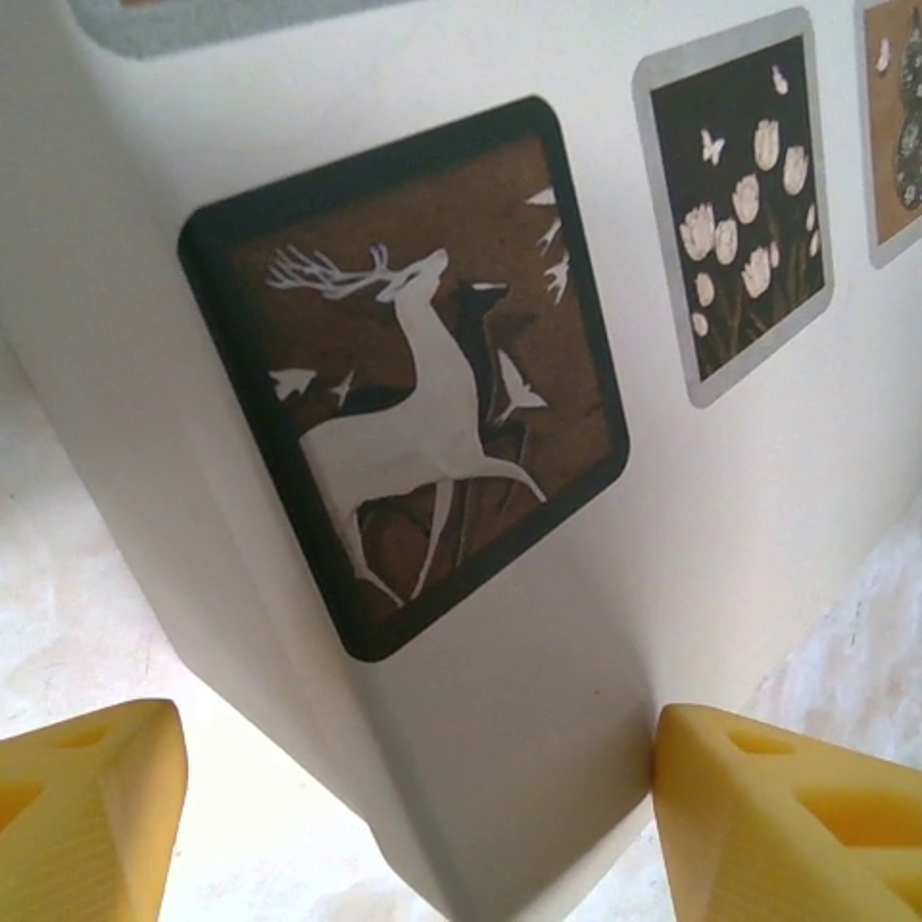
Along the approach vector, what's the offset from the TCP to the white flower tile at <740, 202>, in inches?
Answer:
Approximately 1.0 in.
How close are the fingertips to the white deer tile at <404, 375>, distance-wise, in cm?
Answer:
That's about 5.2 cm.
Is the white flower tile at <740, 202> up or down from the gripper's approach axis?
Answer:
It's up.
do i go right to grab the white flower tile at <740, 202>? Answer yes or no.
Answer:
Yes
